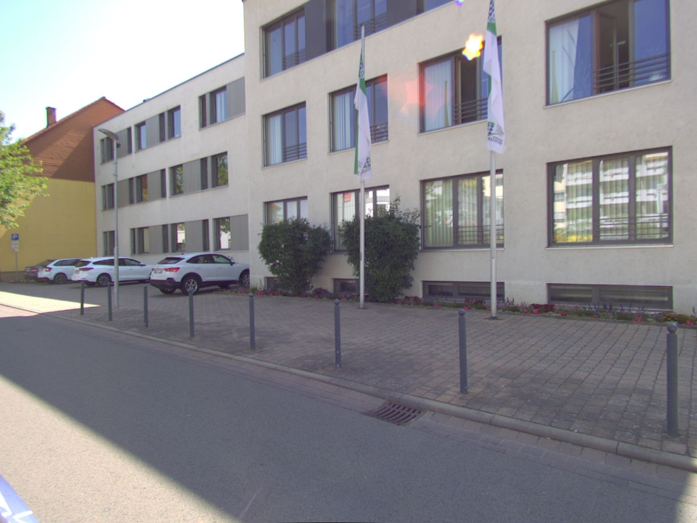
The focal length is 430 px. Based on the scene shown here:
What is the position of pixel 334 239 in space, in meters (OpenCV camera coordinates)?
(-0.48, -0.74, 14.60)

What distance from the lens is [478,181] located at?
39.1 feet

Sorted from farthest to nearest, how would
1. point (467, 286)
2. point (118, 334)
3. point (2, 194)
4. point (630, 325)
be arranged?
point (2, 194) > point (467, 286) > point (118, 334) > point (630, 325)

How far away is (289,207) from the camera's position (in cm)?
1627

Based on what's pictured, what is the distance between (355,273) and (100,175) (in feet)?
89.9

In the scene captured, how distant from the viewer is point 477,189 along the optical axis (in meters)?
11.9

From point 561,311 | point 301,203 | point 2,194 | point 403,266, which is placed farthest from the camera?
point 2,194

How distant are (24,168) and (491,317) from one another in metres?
32.0

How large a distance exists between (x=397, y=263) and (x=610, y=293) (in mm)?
4989

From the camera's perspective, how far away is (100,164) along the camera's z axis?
102ft

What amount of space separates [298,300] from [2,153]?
72.7ft

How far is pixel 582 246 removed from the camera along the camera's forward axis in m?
10.2

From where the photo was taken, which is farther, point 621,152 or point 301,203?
point 301,203

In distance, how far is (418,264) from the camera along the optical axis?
1248 cm

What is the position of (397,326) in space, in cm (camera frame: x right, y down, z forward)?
(96, 125, 863)

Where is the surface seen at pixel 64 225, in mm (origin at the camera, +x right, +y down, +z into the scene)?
(-20190, -2506, 30139)

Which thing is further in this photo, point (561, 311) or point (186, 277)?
point (186, 277)

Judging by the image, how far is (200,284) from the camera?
53.6 feet

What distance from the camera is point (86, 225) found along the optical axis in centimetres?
3123

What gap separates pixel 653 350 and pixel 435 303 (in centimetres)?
513

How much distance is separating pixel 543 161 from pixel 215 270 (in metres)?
12.0

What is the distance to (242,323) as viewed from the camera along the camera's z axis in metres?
9.81
